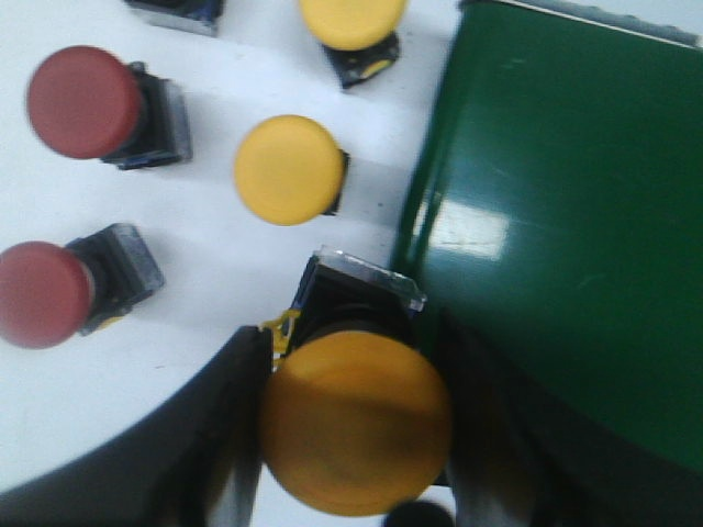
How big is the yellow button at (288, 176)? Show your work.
Actual size ≈ 3.7 cm
Endpoints: (288, 115), (288, 224)
Size in the image = 224 - 115 = 109 px
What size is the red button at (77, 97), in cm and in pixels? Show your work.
Actual size ≈ 3.7 cm
Endpoints: (43, 63), (123, 143)
Size in the image = √((123 - 43)² + (143 - 63)²) = 113 px
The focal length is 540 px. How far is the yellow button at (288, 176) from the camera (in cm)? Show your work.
Distance from the camera = focal length · actual size / size in the image = 540 · 3.7 / 109 = 18.3 cm
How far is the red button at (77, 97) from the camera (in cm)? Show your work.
Distance from the camera = focal length · actual size / size in the image = 540 · 3.7 / 113 = 17.7 cm
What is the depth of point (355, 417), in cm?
10.2
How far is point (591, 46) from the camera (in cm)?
18.5
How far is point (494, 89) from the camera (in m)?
0.187
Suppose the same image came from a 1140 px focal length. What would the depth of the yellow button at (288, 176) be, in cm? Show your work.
Distance from the camera = focal length · actual size / size in the image = 1140 · 3.7 / 109 = 38.7 cm
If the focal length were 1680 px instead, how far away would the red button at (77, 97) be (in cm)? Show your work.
Distance from the camera = focal length · actual size / size in the image = 1680 · 3.7 / 113 = 55.0 cm
